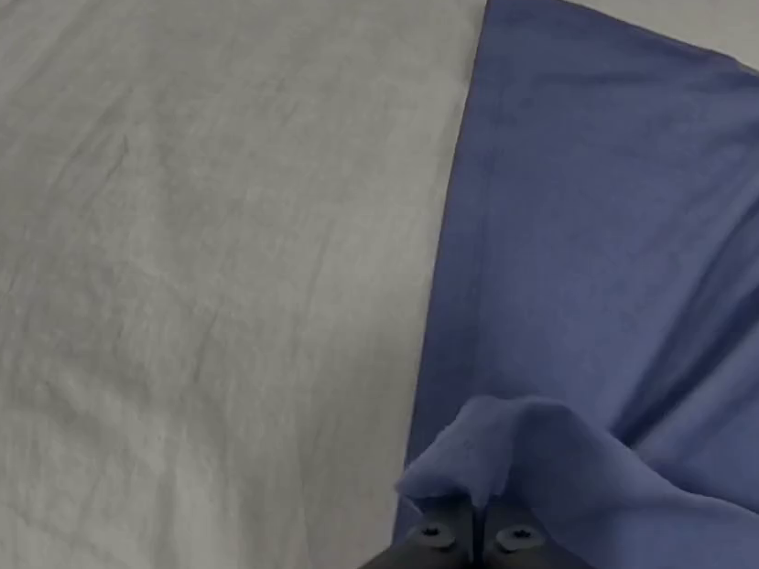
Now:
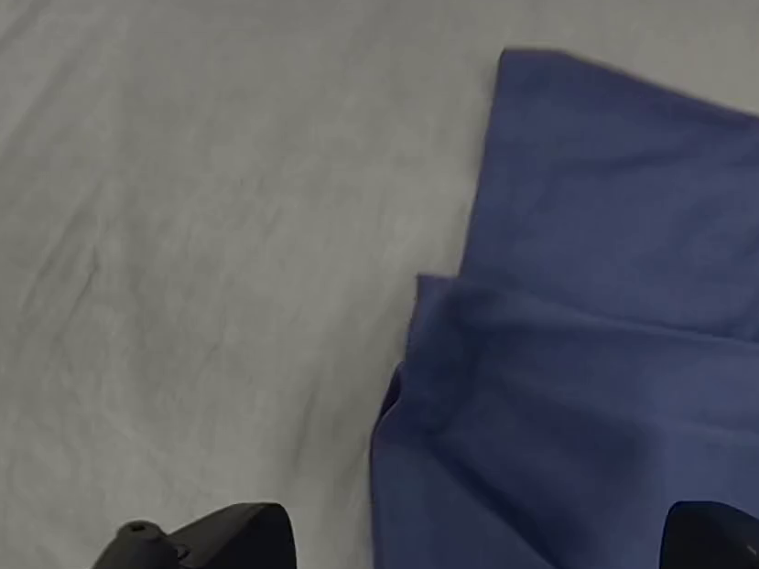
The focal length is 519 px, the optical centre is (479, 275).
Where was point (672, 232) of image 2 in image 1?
[640, 131]
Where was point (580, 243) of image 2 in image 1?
[559, 133]
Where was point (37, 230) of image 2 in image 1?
[69, 126]
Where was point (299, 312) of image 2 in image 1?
[315, 175]
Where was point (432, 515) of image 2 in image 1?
[435, 330]
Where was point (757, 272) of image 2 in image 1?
[717, 166]
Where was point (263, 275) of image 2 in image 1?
[283, 149]
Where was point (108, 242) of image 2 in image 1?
[138, 130]
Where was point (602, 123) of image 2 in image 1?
[577, 50]
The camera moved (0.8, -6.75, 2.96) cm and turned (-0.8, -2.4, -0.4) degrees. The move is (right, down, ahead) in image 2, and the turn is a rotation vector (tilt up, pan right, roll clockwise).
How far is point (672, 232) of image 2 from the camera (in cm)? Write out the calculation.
Match in image 1: (640, 131)
Lens distortion: too large to triangulate
Depth ≈ 26.2 cm
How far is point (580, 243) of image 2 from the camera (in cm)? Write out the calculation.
Match in image 1: (559, 133)
Lens distortion: small
Without the rotation = (559, 133) rotated by (0.8, 2.4, 0.4) degrees = (583, 125)
Parallax in y = 125 - 243 = -118 px
Pixels from centre = 125 - 275 = -150 px
Depth = (focal length * move down - pixels from centre * move ahead) / parallax = (519 * (-6.75) - (-150) * 2.96) / (-118) = (-3503.25 - (-444)) / (-118) = -3059.25 / (-118) = 25.9 cm
